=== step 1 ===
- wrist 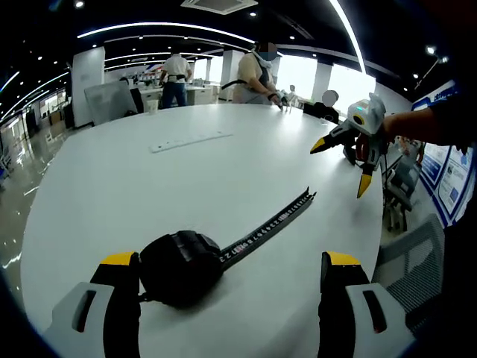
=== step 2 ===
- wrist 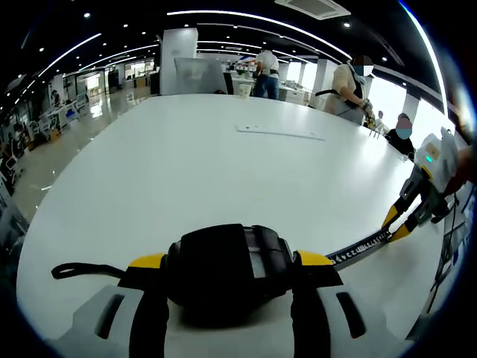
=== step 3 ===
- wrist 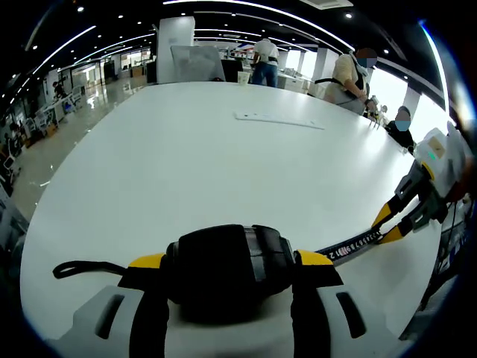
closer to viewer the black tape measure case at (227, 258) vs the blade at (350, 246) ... The black tape measure case.
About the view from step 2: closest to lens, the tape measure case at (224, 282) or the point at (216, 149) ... The tape measure case at (224, 282).
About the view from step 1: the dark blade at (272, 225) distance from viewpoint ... 24.7 centimetres.
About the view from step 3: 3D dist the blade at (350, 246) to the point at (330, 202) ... 8.4 centimetres.
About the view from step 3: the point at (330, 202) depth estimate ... 21.9 centimetres.
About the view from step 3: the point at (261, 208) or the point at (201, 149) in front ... The point at (261, 208).
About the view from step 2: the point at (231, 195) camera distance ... 22.6 centimetres.
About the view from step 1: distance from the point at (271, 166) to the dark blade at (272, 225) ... 21.5 centimetres.
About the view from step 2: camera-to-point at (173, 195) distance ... 21.3 centimetres.
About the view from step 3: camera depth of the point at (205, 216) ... 18.3 centimetres.
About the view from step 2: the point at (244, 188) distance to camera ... 24.1 centimetres.
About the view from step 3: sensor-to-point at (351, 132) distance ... 52.3 centimetres.
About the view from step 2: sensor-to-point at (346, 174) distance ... 31.5 centimetres.
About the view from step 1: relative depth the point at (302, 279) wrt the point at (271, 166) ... -24.6 centimetres.
